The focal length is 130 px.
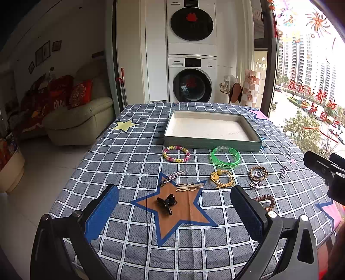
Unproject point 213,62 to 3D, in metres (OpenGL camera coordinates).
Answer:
(0.488, 1.031, -1.333)

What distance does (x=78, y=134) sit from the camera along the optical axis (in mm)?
1097

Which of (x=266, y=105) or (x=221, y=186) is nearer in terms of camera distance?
(x=221, y=186)

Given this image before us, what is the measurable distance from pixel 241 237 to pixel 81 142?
4.865 ft

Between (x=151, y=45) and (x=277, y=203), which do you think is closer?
(x=277, y=203)

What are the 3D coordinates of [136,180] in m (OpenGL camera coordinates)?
(-0.082, -0.074, -0.281)

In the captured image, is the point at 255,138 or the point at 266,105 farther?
the point at 266,105

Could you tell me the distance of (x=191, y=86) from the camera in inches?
56.94

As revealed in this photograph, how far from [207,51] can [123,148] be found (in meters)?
1.545

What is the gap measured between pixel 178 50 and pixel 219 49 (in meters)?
0.519

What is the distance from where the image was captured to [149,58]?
1.342 meters

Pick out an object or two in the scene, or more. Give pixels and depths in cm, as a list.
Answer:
- checked tabletop [133,159]: 33.8 cm
- tray [212,143]: 35.1 cm

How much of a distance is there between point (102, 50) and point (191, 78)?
1.584m

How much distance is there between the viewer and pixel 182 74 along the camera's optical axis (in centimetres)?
140.1

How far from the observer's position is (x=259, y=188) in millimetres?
241

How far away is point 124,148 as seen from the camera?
15.01 inches

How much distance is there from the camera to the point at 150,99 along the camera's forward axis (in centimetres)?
167.4

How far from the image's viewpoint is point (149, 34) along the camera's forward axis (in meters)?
1.144
